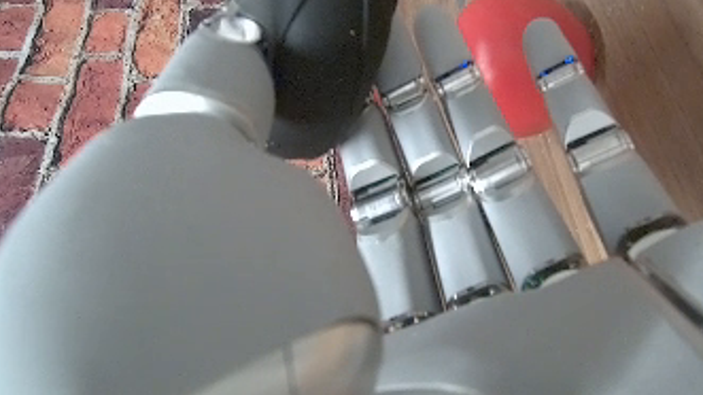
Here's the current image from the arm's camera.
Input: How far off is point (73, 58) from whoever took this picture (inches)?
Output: 28.8 in.
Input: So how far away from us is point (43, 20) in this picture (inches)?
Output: 30.1 in.
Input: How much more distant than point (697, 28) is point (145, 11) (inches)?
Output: 24.2 in.
